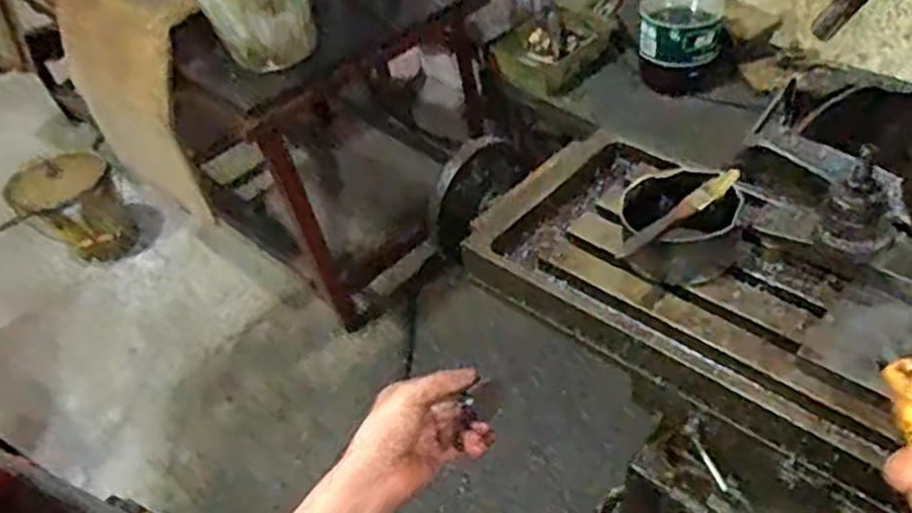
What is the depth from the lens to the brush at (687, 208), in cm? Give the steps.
Opposite edges: (621, 250), (740, 172)
Actual span parallel to the image plane: about 12.9 cm
Span in the image = sqrt((740 - 621)^2 + (250 - 172)^2) = 142 px
Focal length: about 740 px
Depth = focal length * actual span / span in the image = 740 * 12.9 / 142 = 67.2 cm
